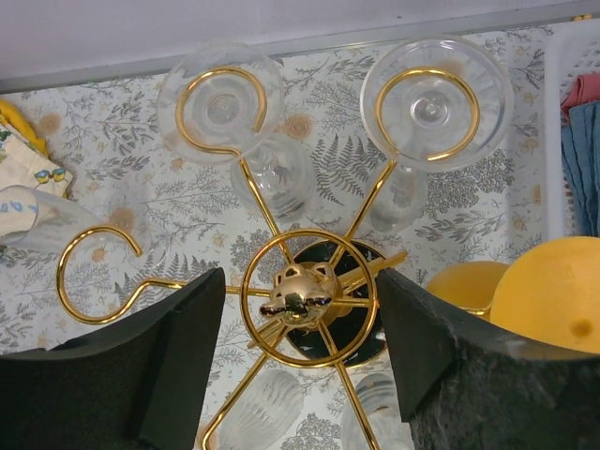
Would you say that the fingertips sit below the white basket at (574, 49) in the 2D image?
yes
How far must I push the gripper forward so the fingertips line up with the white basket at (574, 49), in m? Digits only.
0.31
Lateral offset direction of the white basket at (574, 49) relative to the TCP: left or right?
right
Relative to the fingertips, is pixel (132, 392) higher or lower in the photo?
lower
